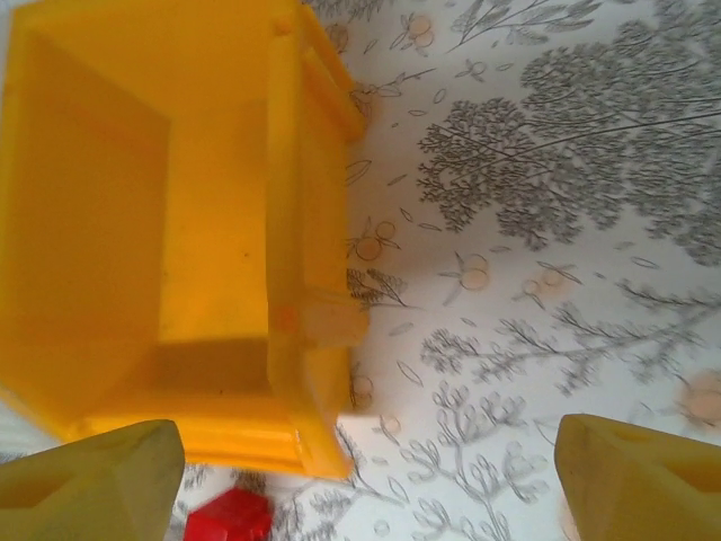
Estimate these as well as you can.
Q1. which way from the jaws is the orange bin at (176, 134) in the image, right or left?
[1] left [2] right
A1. 1

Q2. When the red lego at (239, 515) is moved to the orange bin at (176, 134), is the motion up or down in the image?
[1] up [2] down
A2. 1

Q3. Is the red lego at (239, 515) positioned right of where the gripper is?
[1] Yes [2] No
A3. 2

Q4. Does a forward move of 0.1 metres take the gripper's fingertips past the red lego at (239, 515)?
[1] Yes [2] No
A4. 1

